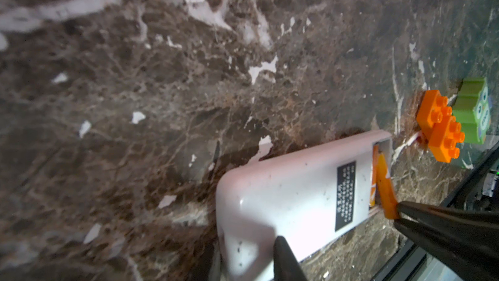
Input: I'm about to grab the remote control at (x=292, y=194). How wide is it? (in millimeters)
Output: around 52 mm
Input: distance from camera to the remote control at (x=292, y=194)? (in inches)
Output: around 3.8 in
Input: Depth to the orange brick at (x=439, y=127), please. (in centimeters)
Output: around 19.2 cm
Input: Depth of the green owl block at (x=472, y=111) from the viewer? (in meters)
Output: around 0.228 m
